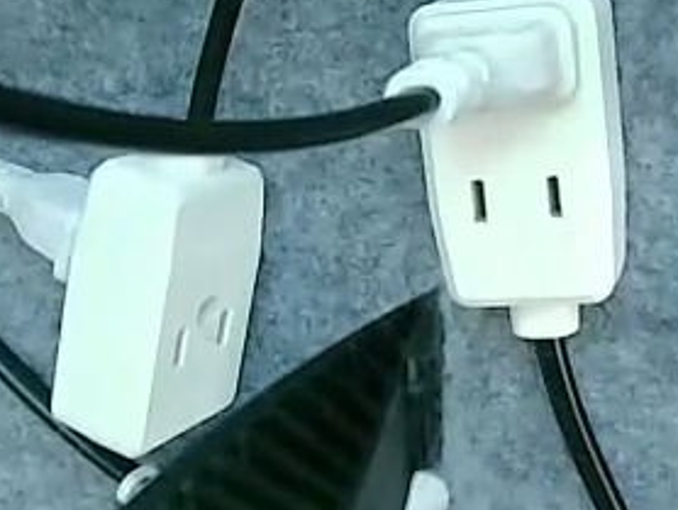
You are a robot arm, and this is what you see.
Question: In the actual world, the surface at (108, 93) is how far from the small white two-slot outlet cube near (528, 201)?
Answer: The small white two-slot outlet cube near (528, 201) lies at a distance from the surface at (108, 93) of about 86mm.

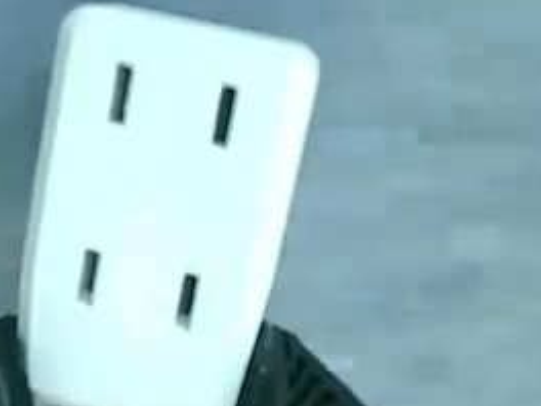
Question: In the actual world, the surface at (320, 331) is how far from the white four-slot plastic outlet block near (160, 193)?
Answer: The white four-slot plastic outlet block near (160, 193) lies at a distance from the surface at (320, 331) of about 48mm.

